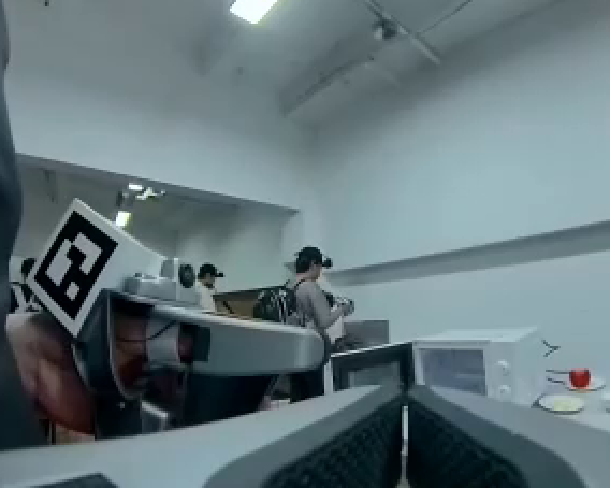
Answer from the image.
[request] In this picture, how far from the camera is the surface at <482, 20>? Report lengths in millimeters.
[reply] 1832 millimeters
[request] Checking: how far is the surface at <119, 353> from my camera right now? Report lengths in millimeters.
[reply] 188 millimeters
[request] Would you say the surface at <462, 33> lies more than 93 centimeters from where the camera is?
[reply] yep
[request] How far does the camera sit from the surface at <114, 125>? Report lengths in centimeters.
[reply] 252.1 centimeters
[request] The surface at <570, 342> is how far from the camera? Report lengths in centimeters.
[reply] 145.2 centimeters
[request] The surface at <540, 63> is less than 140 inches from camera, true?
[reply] yep
